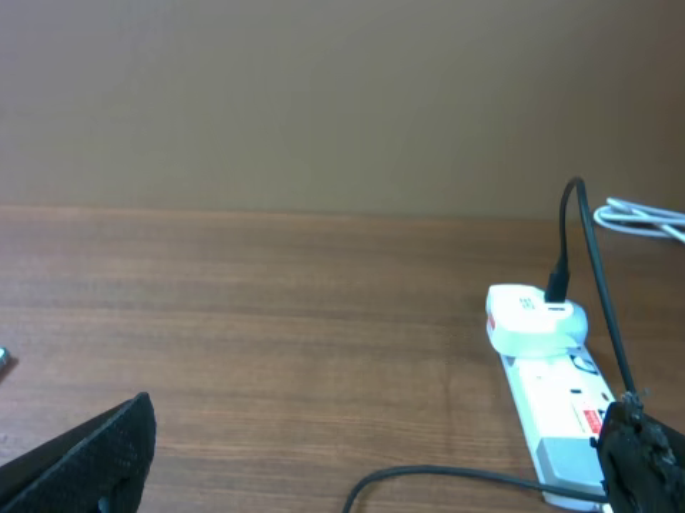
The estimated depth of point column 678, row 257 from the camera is 529 mm.
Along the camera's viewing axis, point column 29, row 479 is 66 mm out.
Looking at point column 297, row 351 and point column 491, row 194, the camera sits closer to point column 297, row 351.
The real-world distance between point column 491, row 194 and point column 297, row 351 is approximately 364 mm.
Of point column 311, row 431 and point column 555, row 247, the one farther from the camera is point column 555, row 247.
